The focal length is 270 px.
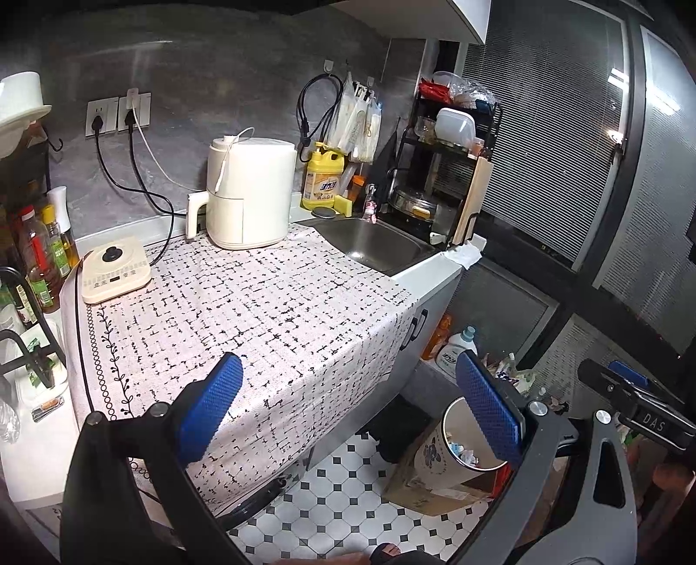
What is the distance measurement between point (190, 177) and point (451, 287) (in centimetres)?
89.9

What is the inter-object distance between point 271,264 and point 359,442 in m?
1.021

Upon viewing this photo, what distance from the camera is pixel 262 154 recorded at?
0.504 metres

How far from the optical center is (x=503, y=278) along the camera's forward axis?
0.954 meters

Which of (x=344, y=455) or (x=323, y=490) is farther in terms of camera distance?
(x=344, y=455)

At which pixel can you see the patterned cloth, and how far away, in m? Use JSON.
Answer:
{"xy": [270, 304], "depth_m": 0.480}

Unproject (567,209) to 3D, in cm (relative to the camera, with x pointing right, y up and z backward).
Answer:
(82.3, 25.9, -72.2)

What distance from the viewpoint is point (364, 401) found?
832 millimetres

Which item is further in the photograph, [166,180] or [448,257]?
[448,257]

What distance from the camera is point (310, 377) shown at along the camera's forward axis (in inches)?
14.72

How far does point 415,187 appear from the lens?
3.598ft

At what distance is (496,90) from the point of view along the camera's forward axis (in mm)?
740

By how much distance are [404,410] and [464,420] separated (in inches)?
26.48

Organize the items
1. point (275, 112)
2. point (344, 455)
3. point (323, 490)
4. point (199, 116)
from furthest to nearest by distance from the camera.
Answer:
point (344, 455) > point (323, 490) > point (275, 112) > point (199, 116)

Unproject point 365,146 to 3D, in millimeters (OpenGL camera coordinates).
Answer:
(67, 502, -927)

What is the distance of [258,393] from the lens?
1.056ft

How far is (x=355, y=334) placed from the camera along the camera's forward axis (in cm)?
46.1

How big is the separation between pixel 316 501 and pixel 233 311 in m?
0.978
